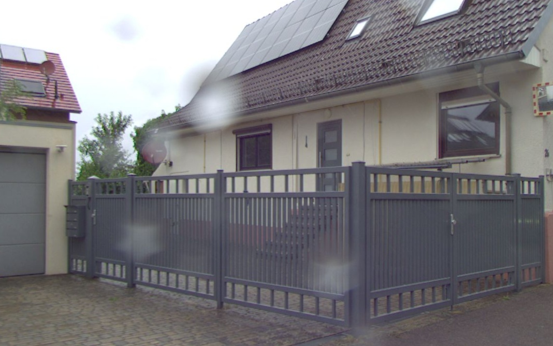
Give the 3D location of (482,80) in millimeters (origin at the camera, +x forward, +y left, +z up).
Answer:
(9268, -3671, 1593)

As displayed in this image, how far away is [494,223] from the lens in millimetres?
7116

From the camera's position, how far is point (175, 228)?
724 centimetres

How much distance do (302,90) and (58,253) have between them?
6.53 meters

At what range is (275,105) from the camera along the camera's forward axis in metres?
12.7

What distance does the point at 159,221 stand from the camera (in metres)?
7.53

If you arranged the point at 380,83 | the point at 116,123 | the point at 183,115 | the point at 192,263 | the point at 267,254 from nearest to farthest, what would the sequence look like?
the point at 267,254 → the point at 192,263 → the point at 380,83 → the point at 183,115 → the point at 116,123

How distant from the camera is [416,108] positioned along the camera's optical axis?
1046 centimetres

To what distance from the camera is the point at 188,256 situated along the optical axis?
7.06m

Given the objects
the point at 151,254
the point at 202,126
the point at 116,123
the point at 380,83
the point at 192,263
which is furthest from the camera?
the point at 116,123

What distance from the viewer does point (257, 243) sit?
6.13 metres

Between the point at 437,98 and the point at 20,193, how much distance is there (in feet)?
25.9

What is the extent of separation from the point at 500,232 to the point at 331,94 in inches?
199

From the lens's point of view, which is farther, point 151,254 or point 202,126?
point 202,126

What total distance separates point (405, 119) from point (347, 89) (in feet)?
4.42

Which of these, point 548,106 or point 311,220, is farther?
point 548,106

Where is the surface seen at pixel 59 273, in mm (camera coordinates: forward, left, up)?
(9070, 3883, -1732)

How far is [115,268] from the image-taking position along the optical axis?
27.0 ft

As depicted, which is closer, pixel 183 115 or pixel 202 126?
pixel 202 126

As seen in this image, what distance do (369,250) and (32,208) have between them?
258 inches

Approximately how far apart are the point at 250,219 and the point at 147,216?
217cm

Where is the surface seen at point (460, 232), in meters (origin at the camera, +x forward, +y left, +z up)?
(6.48, -2.31, -0.72)

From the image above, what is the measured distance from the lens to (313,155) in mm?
12905
